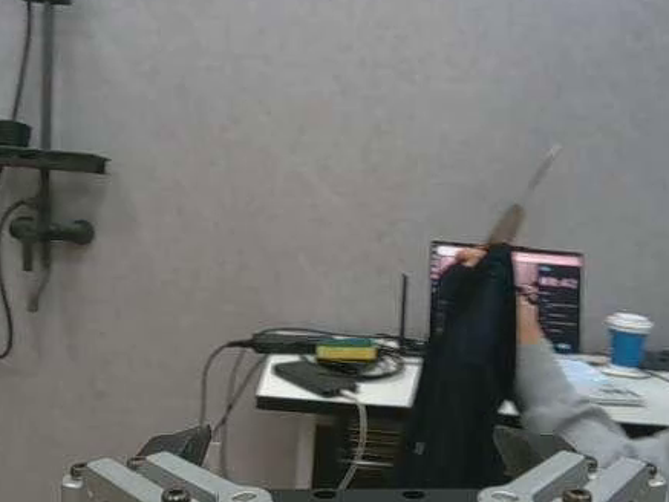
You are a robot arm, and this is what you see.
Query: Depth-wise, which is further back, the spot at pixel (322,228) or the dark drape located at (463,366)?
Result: the spot at pixel (322,228)
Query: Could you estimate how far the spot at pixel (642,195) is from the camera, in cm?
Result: ~151.4 cm
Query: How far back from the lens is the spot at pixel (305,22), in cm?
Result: ~146.7 cm
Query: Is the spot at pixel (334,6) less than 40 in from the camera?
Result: no
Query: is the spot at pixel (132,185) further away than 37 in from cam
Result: yes
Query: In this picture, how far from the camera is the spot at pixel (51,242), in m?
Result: ~1.490 m
